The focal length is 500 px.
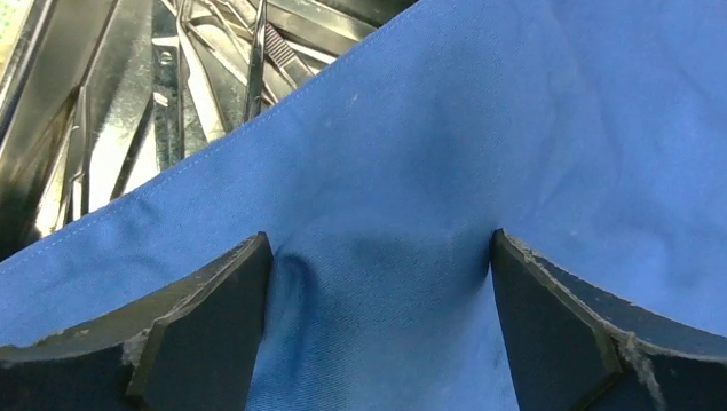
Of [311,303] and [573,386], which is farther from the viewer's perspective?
[311,303]

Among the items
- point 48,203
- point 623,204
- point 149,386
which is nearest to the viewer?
point 149,386

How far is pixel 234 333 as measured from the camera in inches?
4.20

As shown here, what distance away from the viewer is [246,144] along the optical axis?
160 mm

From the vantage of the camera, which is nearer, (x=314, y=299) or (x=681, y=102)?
(x=314, y=299)

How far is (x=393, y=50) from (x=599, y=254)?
140 millimetres

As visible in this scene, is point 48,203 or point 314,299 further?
point 48,203

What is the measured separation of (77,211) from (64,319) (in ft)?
0.214

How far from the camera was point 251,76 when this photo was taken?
0.220 metres

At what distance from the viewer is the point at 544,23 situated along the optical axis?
0.628 ft

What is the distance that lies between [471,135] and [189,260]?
0.104m

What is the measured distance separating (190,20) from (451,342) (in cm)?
17.0

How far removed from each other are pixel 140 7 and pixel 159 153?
0.062 m

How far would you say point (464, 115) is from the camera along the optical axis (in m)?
0.173

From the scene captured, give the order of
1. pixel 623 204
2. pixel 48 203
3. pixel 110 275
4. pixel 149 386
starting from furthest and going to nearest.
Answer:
1. pixel 623 204
2. pixel 48 203
3. pixel 110 275
4. pixel 149 386

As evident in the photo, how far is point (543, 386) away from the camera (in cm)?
9.5

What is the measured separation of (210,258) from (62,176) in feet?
0.295

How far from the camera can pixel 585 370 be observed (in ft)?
0.245

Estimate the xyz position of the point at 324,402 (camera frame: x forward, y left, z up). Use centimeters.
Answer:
(16.2, 1.2, -6.3)

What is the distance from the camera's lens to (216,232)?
160mm

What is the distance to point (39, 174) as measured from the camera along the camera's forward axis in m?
0.197

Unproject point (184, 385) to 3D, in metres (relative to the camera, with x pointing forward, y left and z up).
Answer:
(0.082, 0.029, -0.029)

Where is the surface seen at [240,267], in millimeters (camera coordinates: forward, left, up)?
(114, 28, -14)
